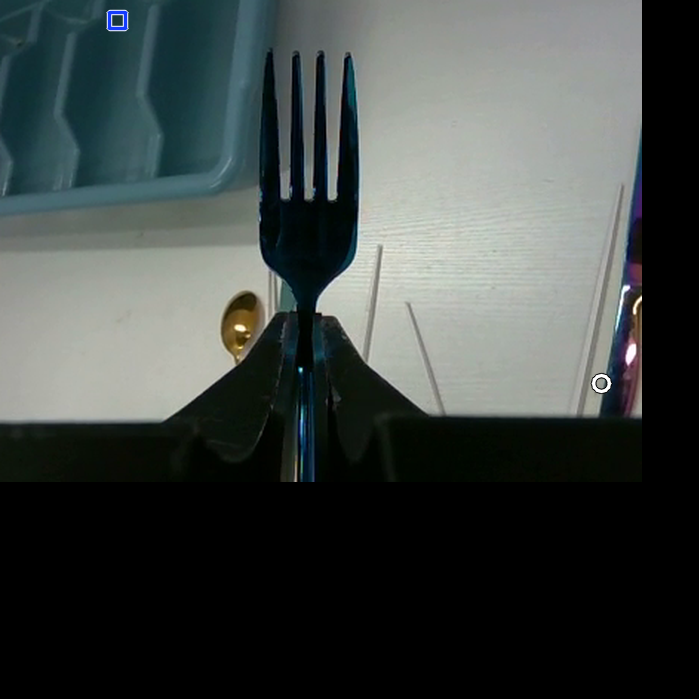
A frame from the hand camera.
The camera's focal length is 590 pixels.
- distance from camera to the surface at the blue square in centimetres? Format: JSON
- {"estimate_cm": 62.7}
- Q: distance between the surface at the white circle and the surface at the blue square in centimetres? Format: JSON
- {"estimate_cm": 57.7}
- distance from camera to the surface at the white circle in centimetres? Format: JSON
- {"estimate_cm": 35.8}
